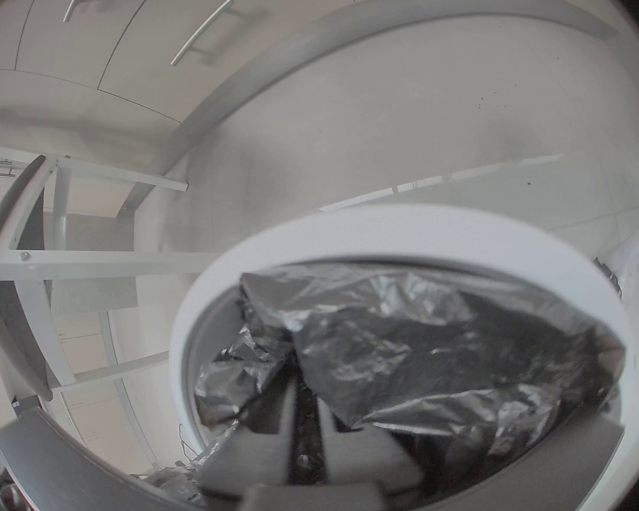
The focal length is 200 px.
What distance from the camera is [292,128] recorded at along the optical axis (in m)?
0.35

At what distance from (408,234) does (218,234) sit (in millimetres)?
478

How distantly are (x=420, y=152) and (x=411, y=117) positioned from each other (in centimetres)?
6.4

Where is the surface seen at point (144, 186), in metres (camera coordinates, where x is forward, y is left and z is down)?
(0.621, 0.744, -0.296)

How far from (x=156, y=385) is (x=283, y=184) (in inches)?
43.96

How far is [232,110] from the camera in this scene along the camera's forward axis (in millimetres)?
433

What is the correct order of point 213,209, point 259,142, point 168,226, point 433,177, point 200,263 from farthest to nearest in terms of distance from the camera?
1. point 168,226
2. point 213,209
3. point 259,142
4. point 200,263
5. point 433,177

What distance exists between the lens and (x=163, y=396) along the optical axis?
0.66 meters

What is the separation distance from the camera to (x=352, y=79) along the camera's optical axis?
29.0cm

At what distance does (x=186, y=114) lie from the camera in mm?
339

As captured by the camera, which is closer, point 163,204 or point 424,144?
point 424,144

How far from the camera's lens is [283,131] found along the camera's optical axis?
1.171 ft

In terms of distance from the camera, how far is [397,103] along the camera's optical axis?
0.26 meters

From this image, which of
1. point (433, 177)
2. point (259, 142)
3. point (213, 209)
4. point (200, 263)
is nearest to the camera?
point (433, 177)

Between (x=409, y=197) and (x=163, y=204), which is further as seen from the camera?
(x=163, y=204)

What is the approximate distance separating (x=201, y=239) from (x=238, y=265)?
0.51 metres

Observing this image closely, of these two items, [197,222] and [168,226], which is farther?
[168,226]

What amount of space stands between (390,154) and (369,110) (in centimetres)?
9.4

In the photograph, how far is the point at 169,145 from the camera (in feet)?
1.45

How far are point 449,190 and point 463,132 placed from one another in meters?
0.10

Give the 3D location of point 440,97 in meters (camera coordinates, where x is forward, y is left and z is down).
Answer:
(0.230, -0.195, -0.246)

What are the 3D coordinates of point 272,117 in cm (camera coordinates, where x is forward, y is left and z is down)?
(37.0, 9.9, -30.5)

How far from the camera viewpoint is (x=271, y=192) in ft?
1.21
